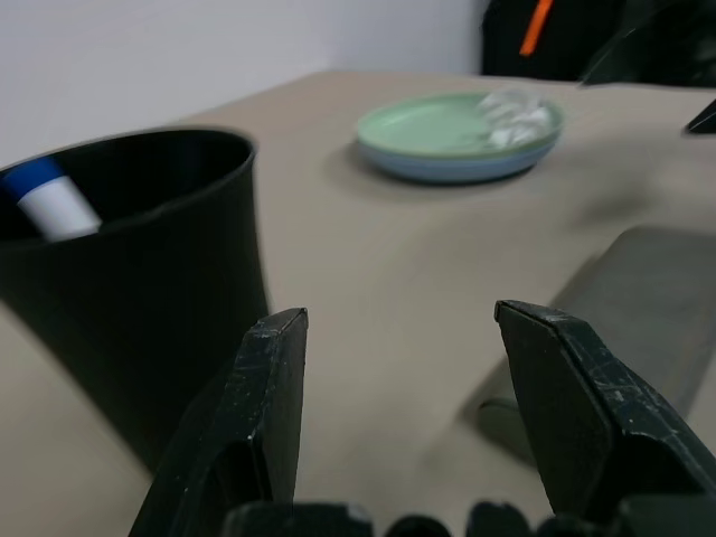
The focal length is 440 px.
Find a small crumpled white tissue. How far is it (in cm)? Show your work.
Pixel: (514, 112)
Endpoints: (488, 124), (548, 108)
Apparent span = sqrt((548 - 488)^2 + (124 - 108)^2) = 62 px
Real span: about 5.7 cm
Distance from the camera = focal length * real span / apparent span = 440 * 5.7 / 62 = 40.5 cm
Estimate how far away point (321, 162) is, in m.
0.432
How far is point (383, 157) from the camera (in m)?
0.378
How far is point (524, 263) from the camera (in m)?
0.261
